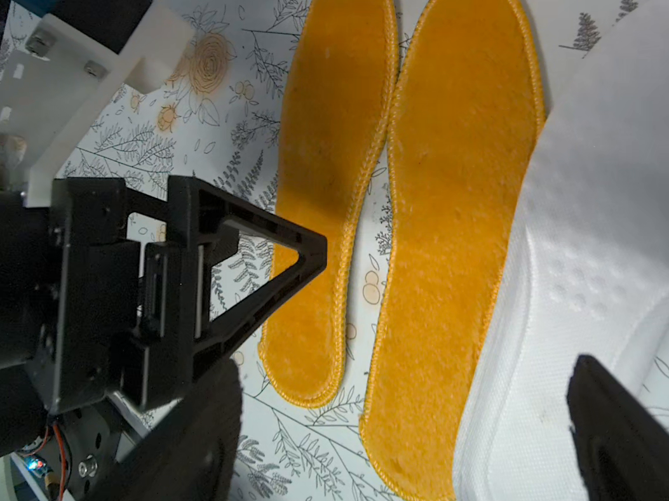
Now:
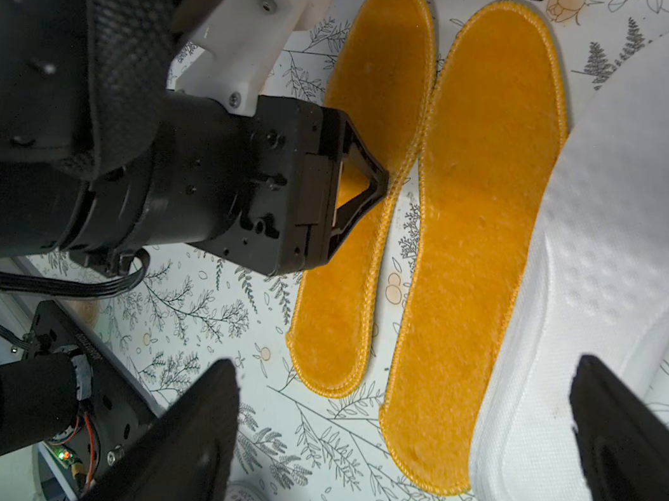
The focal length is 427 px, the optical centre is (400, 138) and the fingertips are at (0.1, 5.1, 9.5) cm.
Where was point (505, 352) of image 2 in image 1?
[487, 354]
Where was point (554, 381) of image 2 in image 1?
[541, 383]
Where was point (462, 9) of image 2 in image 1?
out of view
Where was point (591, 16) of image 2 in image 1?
out of view
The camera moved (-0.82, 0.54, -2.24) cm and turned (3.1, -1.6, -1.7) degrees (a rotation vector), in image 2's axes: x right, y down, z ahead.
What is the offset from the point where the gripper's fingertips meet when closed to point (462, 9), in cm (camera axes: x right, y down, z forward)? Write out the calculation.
In image 1: out of view, so can't triangulate
Depth ≈ 25.6 cm
Right of the camera ≈ 3.7 cm
Down from the camera ≈ -7.2 cm
From the fingertips = (right, down, depth) − fingertips = (3.7, -7.2, 25.6) − (0.1, 5.1, 9.5) = (3.6, -12.3, 16.1) cm
Would the fingertips close on that exact spot? no
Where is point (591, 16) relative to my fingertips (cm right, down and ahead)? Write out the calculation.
In image 1: out of view, so can't triangulate
Depth ≈ 22.0 cm
Right of the camera ≈ 9.8 cm
Down from the camera ≈ -5.9 cm
From the fingertips = (right, down, depth) − fingertips = (9.8, -5.9, 22.0) − (0.1, 5.1, 9.5) = (9.7, -11.0, 12.5) cm
Would the fingertips close on that exact spot? no
